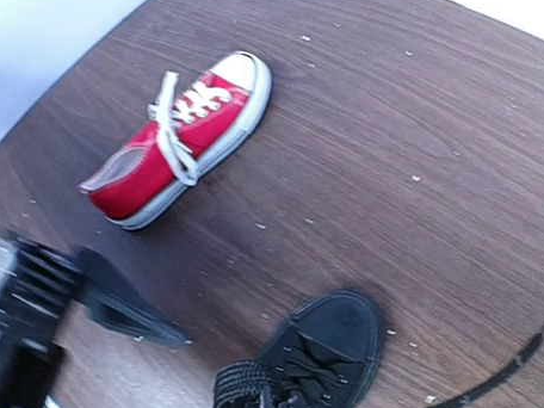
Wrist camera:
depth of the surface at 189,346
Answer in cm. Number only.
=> 35.5
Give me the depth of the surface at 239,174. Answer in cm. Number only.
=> 42.9
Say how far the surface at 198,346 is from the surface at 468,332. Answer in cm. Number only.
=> 23.9
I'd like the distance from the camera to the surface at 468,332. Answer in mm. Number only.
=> 303
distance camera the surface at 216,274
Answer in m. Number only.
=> 0.383
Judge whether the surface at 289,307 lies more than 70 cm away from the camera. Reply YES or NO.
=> NO.
